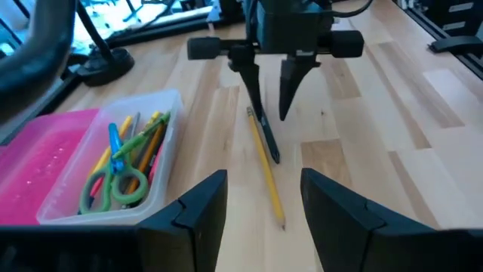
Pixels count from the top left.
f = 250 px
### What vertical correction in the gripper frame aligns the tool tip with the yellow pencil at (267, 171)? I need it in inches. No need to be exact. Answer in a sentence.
The up/down move of the end effector in its own frame that lines it up with the yellow pencil at (267, 171) is 3 in down.

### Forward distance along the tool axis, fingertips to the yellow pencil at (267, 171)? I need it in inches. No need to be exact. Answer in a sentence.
Ignoring sideways offset, the yellow pencil at (267, 171) is ahead of the fingertips along the tool axis by 6 in.

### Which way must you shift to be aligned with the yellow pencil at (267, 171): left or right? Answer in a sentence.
Compared with the jaws, the yellow pencil at (267, 171) is off to the right.

